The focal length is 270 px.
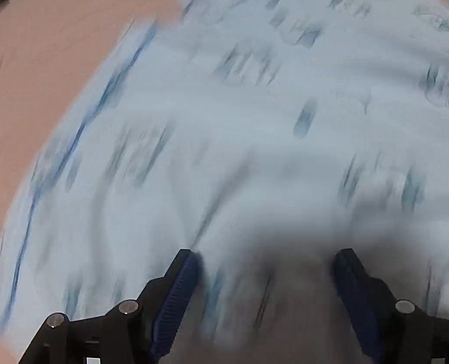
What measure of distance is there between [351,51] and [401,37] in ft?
0.208

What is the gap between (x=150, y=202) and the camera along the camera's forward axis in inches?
6.17

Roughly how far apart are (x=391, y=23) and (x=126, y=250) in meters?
0.285

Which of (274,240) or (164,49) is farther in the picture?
(164,49)

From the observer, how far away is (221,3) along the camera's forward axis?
9.01 inches

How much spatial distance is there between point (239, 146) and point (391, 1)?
0.808 ft

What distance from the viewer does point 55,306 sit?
0.463 feet

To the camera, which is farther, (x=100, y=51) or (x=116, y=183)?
(x=100, y=51)

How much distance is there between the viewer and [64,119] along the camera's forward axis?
20.6 cm

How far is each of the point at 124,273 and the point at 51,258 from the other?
0.067m

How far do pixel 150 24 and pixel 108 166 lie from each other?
0.164 meters

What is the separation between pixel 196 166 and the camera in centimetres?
15.9

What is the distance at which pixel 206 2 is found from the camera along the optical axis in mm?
235

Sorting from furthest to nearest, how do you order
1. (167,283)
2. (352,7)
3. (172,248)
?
(352,7) → (172,248) → (167,283)

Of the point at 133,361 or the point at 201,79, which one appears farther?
the point at 201,79

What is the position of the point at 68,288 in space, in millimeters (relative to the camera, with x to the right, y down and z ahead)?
(-106, 69, 145)

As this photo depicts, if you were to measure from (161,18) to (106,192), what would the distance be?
19.1 cm

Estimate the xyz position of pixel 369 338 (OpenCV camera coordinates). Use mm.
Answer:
(44, 51, 66)

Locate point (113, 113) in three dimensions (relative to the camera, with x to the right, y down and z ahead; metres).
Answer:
(-0.088, -0.053, 0.193)

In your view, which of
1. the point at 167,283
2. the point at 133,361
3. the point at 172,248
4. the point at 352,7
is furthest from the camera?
the point at 352,7

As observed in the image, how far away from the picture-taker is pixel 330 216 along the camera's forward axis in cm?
13.3

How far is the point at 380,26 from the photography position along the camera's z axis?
0.182m

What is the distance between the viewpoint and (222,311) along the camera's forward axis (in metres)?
0.127
